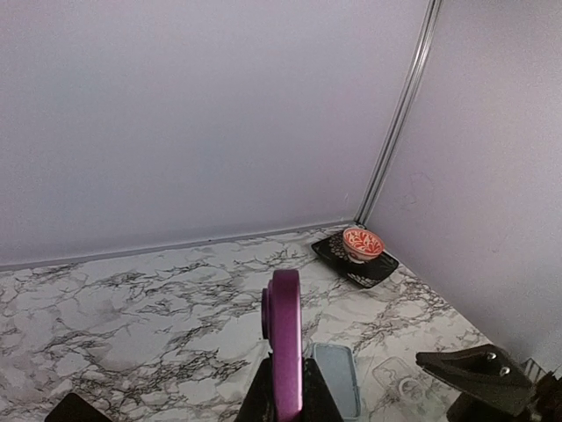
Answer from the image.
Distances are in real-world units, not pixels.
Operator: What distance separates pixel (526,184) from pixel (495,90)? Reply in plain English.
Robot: They're about 26.0 centimeters apart.
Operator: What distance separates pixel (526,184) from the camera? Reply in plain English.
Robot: Close to 57.3 centimeters.
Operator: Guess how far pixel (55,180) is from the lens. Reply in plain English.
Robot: 44.5 centimeters, roughly.
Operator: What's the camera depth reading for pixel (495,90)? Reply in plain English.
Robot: Close to 60.3 centimeters.
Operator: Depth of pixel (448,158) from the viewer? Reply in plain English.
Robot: Pixel (448,158) sits about 75.6 centimeters away.
